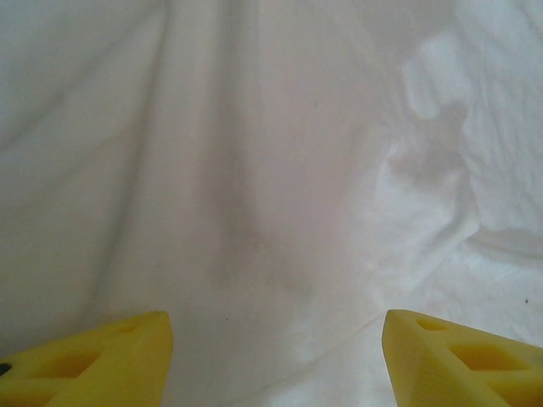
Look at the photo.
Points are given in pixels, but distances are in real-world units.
Straight-line distance, the spot at [296, 306] to the spot at [210, 393]: 4.4 cm.
Straight-line distance, the spot at [331, 59] to the spot at [512, 281]: 24.9 cm.
Straight-line distance, the spot at [231, 365] to the spot at [245, 48]: 11.3 cm.
Of the spot at [438, 254] and the spot at [512, 281], nearest the camera position is the spot at [438, 254].
